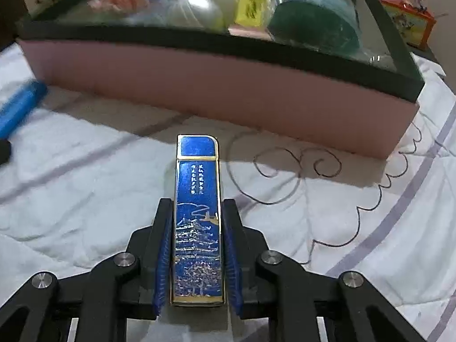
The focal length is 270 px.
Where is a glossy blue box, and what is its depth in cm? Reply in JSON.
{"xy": [196, 270], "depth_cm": 9.2}
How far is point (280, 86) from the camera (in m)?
0.131
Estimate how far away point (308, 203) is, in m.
0.123
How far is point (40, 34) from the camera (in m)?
0.165
